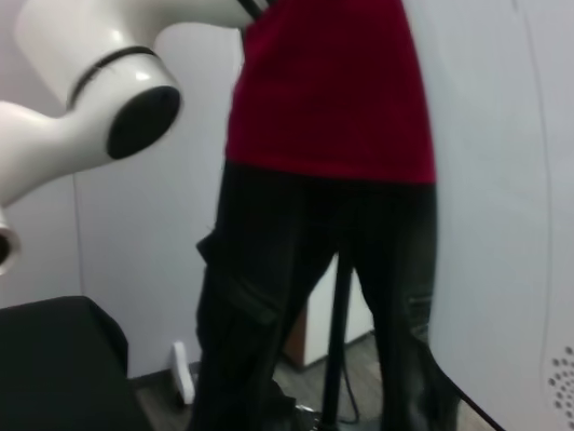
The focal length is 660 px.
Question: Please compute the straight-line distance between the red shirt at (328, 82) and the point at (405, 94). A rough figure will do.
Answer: The distance is about 10 cm.

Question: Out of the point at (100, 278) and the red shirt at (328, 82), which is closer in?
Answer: I'd say the red shirt at (328, 82).

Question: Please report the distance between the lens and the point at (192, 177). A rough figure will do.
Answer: It's roughly 148 cm from the lens.

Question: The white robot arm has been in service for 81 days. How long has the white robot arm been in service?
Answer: 81 days

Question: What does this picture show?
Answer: A person in a red top and dark trousers stands in a room with pale walls, with part of a white robot arm at the upper left.

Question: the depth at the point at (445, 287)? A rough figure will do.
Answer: Looks like 36 cm.

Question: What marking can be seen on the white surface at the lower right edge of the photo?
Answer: A cluster of dark dots

